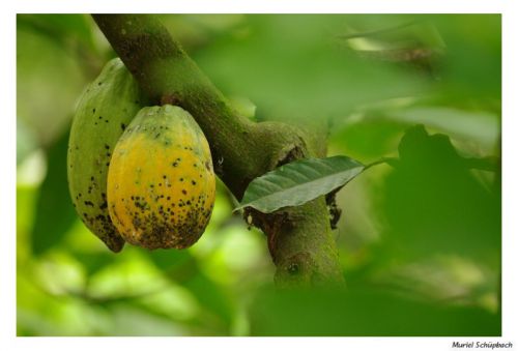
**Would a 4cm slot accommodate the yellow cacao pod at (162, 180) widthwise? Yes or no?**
No

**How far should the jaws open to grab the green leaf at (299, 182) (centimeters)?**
About 3.7cm

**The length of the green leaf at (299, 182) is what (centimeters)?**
About 11.8cm

